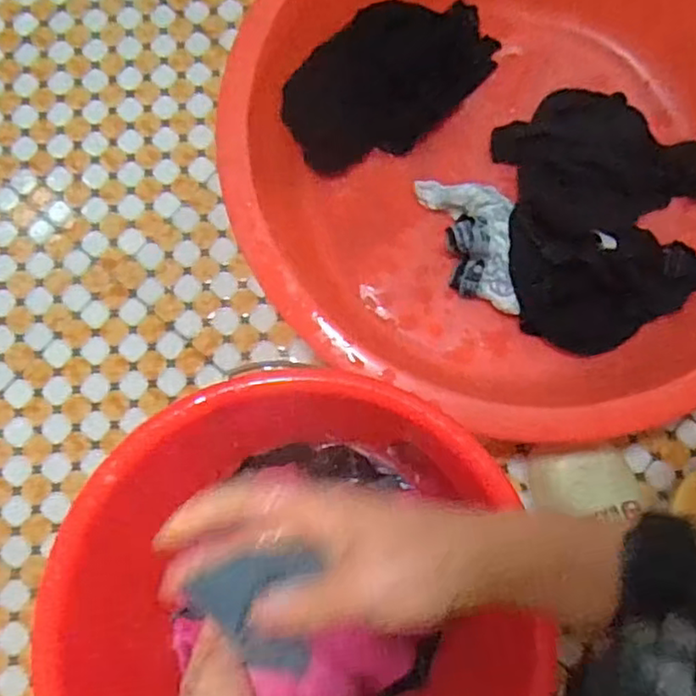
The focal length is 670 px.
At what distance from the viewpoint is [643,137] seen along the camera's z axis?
2.368 feet

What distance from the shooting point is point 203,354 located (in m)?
0.747

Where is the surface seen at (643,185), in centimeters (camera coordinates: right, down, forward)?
(32.2, -17.7, 71.8)

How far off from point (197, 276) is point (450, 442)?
0.430m

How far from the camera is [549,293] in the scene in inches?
27.58

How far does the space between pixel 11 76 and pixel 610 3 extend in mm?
735

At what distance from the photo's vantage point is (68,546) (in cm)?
42.1

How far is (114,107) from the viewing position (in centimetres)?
82.3

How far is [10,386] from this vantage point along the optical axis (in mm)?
746

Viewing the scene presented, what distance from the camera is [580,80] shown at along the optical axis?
2.596 feet

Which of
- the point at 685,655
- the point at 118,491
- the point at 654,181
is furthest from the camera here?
the point at 654,181

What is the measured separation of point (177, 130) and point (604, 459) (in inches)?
24.25

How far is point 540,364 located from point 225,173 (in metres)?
0.387

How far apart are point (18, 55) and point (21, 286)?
0.313m

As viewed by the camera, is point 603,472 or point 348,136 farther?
point 348,136

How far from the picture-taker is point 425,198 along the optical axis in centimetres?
77.1

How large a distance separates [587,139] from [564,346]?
0.762ft

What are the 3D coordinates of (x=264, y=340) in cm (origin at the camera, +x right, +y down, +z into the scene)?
(-9.3, -0.9, 74.9)

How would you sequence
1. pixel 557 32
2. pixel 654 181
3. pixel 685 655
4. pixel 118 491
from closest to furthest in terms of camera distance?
pixel 685 655 < pixel 118 491 < pixel 654 181 < pixel 557 32

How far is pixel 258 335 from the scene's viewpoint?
2.460ft

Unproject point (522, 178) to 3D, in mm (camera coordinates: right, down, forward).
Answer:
(198, -193, 752)

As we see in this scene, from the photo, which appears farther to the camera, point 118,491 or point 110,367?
point 110,367

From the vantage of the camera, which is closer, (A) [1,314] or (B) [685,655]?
(B) [685,655]
